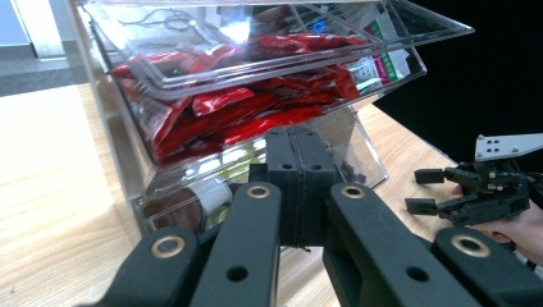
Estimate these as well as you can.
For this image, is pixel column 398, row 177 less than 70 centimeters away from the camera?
Yes
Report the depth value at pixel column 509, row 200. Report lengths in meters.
Roughly 0.329 meters
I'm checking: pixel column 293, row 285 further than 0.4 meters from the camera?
No
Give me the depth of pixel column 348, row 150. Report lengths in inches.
Roughly 13.8 inches
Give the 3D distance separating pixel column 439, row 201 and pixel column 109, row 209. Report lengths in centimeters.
Roughly 47.2 centimeters
